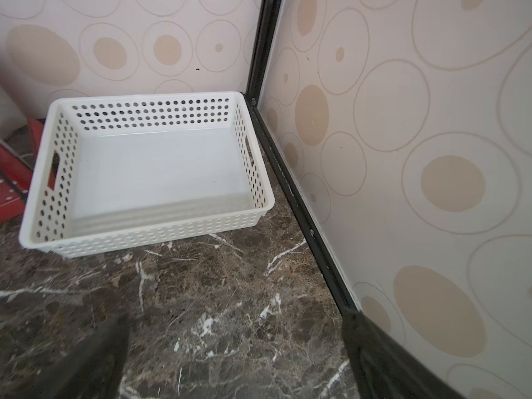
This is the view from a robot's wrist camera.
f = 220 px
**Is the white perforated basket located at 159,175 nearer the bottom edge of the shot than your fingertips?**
no

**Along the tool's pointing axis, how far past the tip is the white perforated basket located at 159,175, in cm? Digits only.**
34.3

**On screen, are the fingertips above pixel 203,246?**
no

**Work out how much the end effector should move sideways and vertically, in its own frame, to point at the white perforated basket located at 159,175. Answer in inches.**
left 6.1, down 2.7

